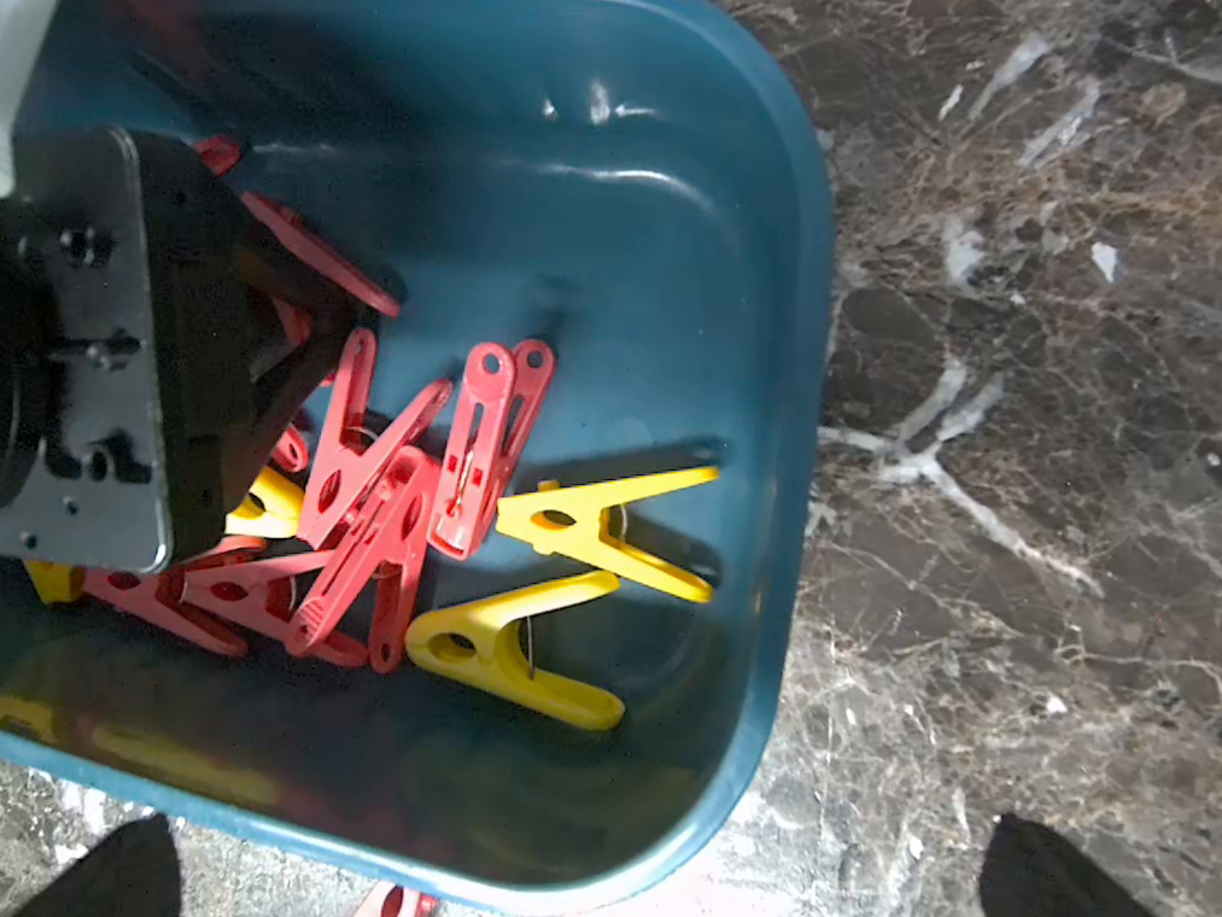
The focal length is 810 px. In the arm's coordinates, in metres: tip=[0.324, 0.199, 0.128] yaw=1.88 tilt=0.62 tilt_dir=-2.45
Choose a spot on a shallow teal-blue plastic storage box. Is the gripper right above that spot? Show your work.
Shallow teal-blue plastic storage box: pixel (542, 141)
Where the gripper would land: (690, 659)
Error right in the image ≈ -0.036 m
Error up in the image ≈ 0.123 m
Image right, in the arm's axes = (cos(yaw), sin(yaw)) = (cos(1.88), sin(1.88)) = (-0.304, 0.953)
Image up, in the arm's axes = (-sin(yaw), cos(yaw)) = (-0.953, -0.304)
Move = error right · image right + error up · image up = -0.036 · (-0.304, 0.953) + 0.123 · (-0.953, -0.304) = (-0.106, -0.072) m
Goal = tip + move = (0.324, 0.199) + (-0.106, -0.072) = (0.218, 0.127) m
Distance to move = √((-0.106)² + (-0.072)²) = 0.128 m
Lined up (within 0.02 m)? 0.128 ≥ 0.02, so no
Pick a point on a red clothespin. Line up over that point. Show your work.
Red clothespin: pixel (502, 397)
Where the gripper would land: (690, 659)
Error right in the image ≈ -0.043 m
Error up in the image ≈ 0.059 m
Image right, in the arm's axes = (cos(yaw), sin(yaw)) = (cos(1.88), sin(1.88)) = (-0.304, 0.953)
Image up, in the arm's axes = (-sin(yaw), cos(yaw)) = (-0.953, -0.304)
Move = error right · image right + error up · image up = -0.043 · (-0.304, 0.953) + 0.059 · (-0.953, -0.304) = (-0.043, -0.059) m
Goal = tip + move = (0.324, 0.199) + (-0.043, -0.059) = (0.281, 0.140) m
Distance to move = √((-0.043)² + (-0.059)²) = 0.073 m
Lined up already (within 0.02 m)? 0.073 ≥ 0.02, so no
